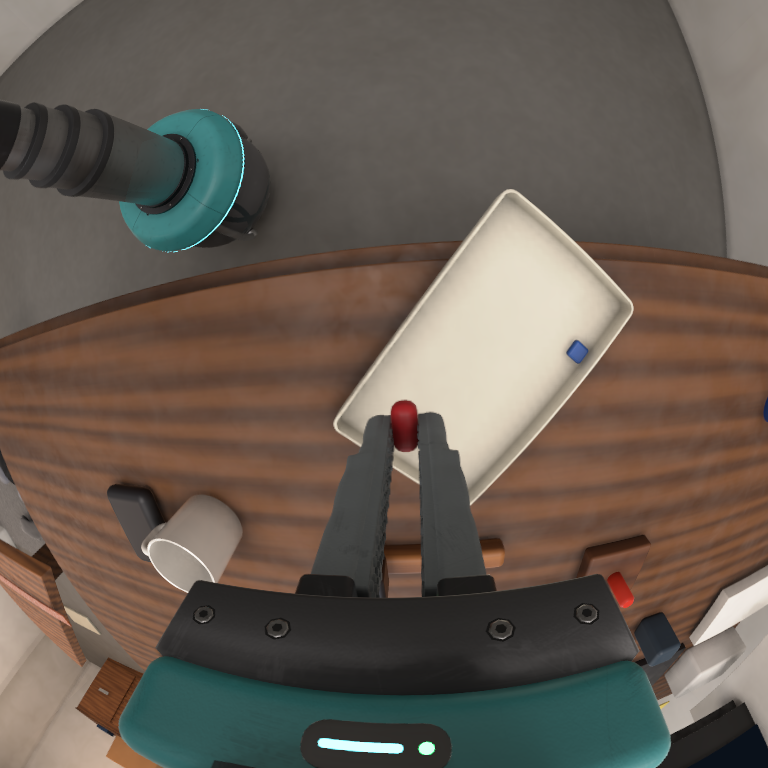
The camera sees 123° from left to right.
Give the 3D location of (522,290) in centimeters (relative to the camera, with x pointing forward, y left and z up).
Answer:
(29.3, -12.2, 8.3)

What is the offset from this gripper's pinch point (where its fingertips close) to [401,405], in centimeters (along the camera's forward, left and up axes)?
(-1.4, 0.3, 1.2)

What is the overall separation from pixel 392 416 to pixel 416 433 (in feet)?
0.04

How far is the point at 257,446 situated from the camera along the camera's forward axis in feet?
1.20

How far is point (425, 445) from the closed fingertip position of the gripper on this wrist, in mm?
35

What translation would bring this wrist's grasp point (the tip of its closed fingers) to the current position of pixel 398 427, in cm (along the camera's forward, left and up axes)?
(-1.3, 0.4, 0.3)

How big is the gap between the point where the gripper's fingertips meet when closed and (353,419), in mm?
180

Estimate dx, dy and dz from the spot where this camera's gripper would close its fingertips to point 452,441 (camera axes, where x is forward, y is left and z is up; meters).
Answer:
(0.176, -0.057, -0.035)

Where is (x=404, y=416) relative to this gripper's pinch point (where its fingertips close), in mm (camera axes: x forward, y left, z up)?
(-15, 2, 8)

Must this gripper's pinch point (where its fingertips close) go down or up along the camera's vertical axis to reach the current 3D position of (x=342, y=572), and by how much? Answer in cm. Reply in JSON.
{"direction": "down", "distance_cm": 2.1}

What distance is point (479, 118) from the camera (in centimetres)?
85.0

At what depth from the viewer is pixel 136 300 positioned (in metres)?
0.38

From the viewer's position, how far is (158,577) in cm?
47.0

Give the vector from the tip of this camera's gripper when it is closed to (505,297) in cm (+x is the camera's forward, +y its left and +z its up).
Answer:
(12.9, -9.6, 9.8)

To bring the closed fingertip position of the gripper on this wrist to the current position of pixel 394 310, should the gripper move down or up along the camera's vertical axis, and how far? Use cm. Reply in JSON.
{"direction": "up", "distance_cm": 8.6}

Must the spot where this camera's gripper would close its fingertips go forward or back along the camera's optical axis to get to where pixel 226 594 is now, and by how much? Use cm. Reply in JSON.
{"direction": "back", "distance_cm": 11.1}

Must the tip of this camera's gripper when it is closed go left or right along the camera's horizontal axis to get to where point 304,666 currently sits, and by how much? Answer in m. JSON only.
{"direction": "left", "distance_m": 0.022}

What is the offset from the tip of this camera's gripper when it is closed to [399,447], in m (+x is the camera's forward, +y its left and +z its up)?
(-0.009, 0.003, -0.007)

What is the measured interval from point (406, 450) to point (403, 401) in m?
0.02
